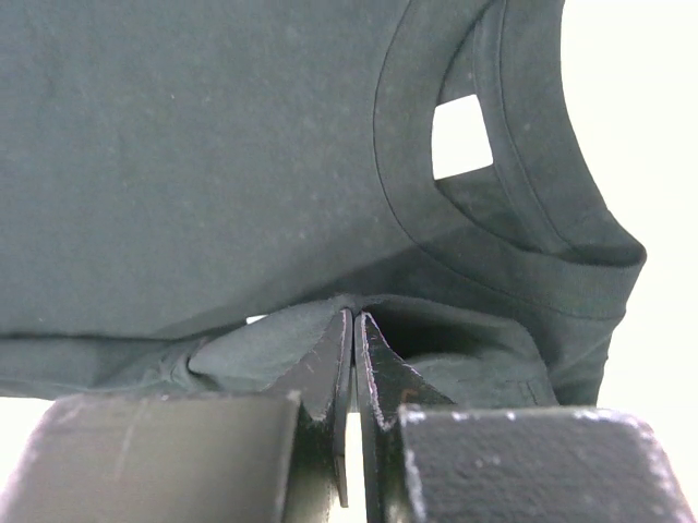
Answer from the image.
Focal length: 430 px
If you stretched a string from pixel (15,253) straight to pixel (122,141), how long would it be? Close to 180 millimeters.
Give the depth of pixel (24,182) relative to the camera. Estimated at 312 millimeters.
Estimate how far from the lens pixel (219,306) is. About 289 millimeters from the camera.
